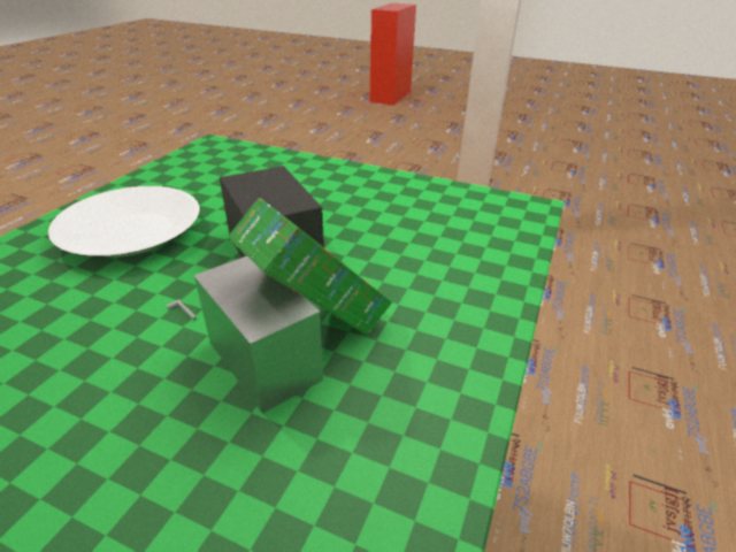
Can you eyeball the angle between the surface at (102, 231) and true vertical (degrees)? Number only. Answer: 90
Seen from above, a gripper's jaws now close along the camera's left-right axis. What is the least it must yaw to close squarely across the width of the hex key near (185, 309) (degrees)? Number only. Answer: 45
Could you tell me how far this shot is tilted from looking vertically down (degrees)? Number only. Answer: 54
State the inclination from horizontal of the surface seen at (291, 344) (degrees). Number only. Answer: 90
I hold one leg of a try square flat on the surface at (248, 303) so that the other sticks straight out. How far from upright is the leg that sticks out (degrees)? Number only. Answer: 0
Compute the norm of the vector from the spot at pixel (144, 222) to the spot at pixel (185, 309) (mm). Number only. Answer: 188
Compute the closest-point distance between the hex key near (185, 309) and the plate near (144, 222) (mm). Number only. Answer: 80
